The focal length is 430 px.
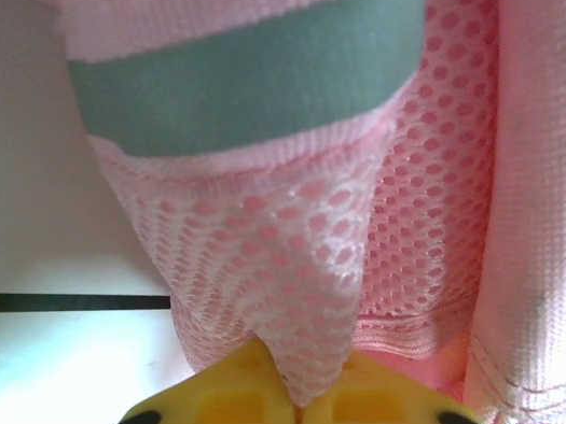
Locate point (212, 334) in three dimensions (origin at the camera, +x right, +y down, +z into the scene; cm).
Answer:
(-1.3, 2.3, 8.1)

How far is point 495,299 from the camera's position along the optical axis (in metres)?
0.077

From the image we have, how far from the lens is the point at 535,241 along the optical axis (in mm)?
67

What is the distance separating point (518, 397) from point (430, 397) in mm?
25

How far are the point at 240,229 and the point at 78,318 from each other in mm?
66

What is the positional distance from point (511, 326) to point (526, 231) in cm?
1.9

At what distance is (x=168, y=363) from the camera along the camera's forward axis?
0.128 meters

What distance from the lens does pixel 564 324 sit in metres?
0.072

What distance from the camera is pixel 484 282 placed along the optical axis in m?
0.079

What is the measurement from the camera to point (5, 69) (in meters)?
0.078

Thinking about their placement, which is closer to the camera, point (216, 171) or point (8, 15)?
point (216, 171)

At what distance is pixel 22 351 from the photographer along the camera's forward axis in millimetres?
91

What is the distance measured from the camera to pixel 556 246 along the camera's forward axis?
0.066 m

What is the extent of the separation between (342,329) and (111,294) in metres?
0.067

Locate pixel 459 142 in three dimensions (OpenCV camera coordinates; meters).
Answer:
(0.028, -0.011, 0.068)

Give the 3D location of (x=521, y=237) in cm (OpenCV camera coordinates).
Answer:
(3.9, 0.4, 6.8)

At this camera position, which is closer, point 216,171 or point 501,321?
point 216,171

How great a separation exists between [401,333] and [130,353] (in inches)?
2.84

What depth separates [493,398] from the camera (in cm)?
8.3

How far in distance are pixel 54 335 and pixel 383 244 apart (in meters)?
0.075
